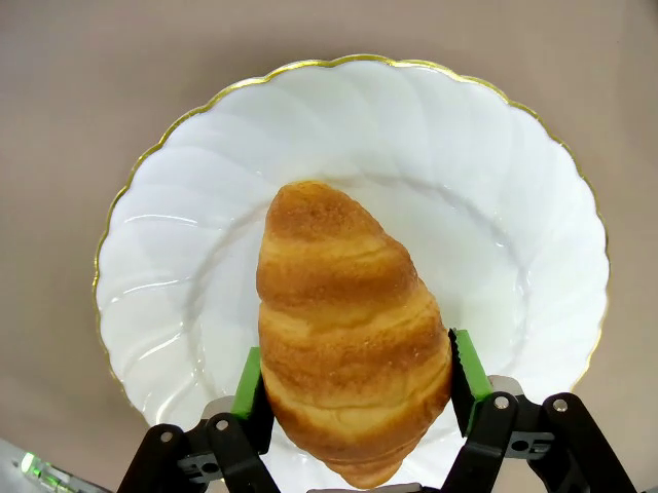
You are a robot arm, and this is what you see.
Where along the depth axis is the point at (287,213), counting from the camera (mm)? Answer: 108mm.
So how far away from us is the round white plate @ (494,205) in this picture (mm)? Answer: 123mm.
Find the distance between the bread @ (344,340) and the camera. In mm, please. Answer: 107mm.
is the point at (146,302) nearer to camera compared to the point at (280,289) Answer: Nope.
